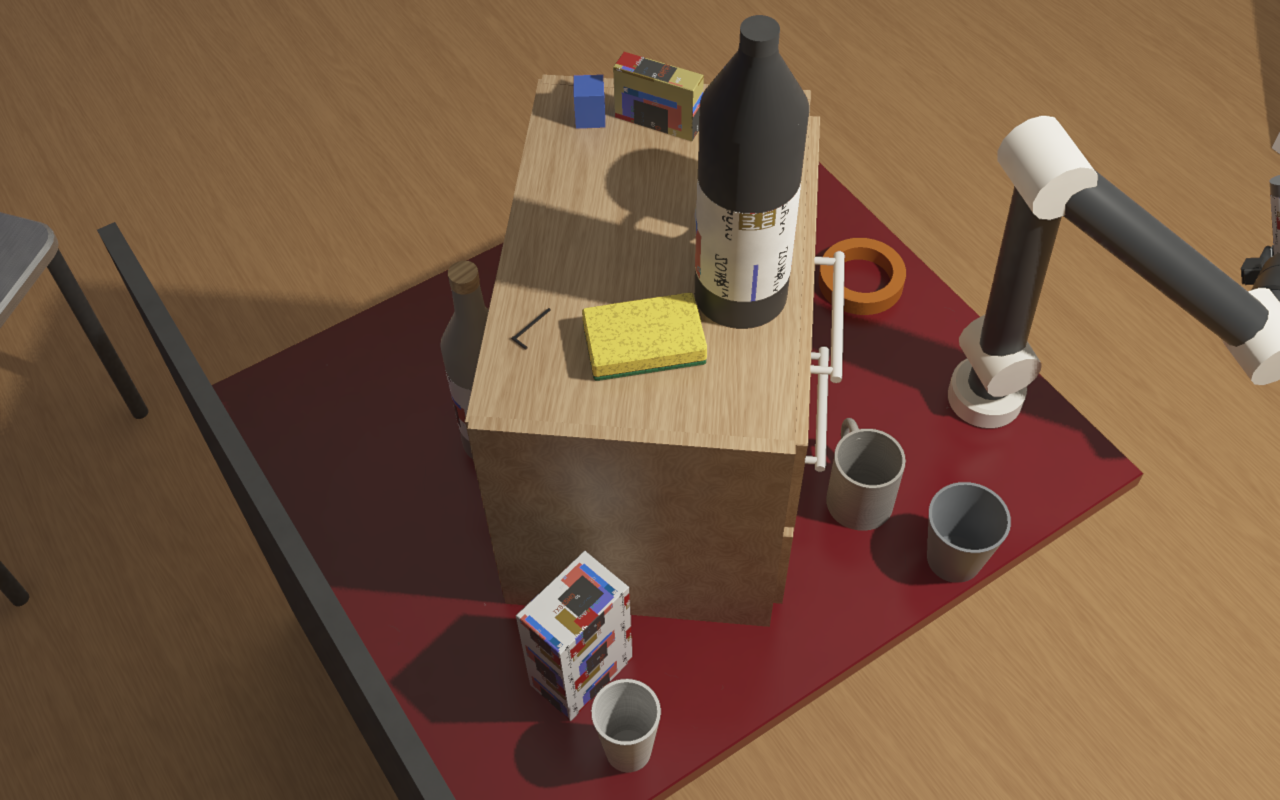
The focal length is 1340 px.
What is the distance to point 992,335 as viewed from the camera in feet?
4.831

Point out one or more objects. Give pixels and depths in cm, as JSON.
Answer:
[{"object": "bottle", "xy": [749, 181], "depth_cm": 107.9}, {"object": "box", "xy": [576, 634], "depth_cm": 125.6}]

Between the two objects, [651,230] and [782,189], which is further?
[651,230]

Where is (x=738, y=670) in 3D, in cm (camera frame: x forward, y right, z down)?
(141.0, 10.4, 28.5)

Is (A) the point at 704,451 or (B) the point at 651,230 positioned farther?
(B) the point at 651,230

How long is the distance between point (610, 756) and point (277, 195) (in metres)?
1.686

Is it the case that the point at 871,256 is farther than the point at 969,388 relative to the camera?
Yes

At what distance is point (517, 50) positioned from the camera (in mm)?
2893

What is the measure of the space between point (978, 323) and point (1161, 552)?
0.865 meters

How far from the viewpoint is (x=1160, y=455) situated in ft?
7.473

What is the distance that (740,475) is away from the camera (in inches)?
47.02

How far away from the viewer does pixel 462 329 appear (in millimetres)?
1385

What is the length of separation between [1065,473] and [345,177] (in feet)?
5.438

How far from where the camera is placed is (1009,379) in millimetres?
1509

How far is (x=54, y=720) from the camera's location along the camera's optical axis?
203.6 cm

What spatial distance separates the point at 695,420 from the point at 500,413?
0.567 feet

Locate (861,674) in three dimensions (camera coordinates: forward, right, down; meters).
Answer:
(2.059, 0.341, 0.422)

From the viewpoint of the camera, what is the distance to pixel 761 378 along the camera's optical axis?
1.204 m
